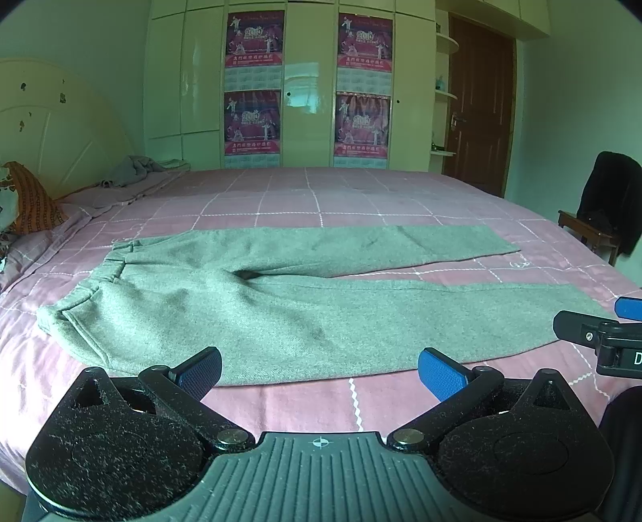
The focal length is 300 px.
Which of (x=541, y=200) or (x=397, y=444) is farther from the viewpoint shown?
(x=541, y=200)

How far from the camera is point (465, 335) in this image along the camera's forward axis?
0.300 meters

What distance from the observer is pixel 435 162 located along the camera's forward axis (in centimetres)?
249.2

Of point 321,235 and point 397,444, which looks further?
point 321,235

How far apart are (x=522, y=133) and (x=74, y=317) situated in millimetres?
3527

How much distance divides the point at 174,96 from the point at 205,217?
66.65 inches

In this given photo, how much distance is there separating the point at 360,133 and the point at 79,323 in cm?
211.7

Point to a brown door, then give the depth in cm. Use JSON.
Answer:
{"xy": [480, 105], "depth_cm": 232.1}

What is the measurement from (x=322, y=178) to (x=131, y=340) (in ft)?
3.171

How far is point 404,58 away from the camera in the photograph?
1726 mm

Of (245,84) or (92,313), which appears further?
(245,84)

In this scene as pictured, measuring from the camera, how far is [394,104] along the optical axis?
6.276 ft

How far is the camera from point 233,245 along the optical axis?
0.525 meters

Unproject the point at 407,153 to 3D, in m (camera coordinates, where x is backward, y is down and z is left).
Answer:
(-2.106, -0.935, -0.643)

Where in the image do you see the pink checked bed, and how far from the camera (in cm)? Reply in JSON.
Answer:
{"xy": [304, 192], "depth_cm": 86.9}

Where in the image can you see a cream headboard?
[48,125]

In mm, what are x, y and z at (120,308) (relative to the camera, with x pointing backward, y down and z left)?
(-325, 41, 260)

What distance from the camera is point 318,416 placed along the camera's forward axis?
9.24 inches

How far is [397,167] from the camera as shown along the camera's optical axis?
7.059ft

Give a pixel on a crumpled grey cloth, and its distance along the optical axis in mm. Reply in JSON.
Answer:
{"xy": [136, 169], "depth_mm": 1200}

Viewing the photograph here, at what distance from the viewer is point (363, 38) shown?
1.635m
